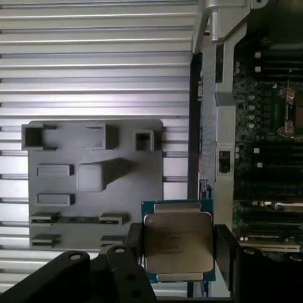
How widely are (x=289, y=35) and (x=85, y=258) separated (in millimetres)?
361

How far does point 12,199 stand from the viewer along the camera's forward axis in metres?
0.416

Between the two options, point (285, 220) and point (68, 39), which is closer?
point (285, 220)

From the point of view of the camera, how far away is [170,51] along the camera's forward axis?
1.274 feet

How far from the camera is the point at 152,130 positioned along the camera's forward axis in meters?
0.352

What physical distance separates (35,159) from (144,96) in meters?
0.204

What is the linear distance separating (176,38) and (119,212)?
28.7 centimetres

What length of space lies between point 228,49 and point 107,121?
0.225 meters

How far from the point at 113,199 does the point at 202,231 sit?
27.2 cm

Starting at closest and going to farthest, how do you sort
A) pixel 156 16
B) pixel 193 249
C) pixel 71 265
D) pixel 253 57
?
pixel 71 265 → pixel 193 249 → pixel 253 57 → pixel 156 16

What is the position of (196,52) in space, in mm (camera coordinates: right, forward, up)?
(60, 326, 130)

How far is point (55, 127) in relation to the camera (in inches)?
15.76

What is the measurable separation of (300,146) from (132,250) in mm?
337

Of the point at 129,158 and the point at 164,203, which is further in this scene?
the point at 129,158

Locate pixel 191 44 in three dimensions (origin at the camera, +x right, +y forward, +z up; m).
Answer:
(0.059, 0.363, 0.157)

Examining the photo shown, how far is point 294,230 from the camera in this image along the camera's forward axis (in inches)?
14.06

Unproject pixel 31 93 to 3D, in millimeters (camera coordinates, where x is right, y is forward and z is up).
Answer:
(-195, 411, 94)

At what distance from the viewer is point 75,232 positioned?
40.0 cm

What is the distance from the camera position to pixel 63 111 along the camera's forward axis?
406 mm

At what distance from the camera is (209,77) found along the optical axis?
274 millimetres

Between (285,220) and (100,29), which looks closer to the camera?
(285,220)

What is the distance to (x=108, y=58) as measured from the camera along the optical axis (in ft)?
1.308

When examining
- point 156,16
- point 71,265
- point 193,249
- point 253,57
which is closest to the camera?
point 71,265
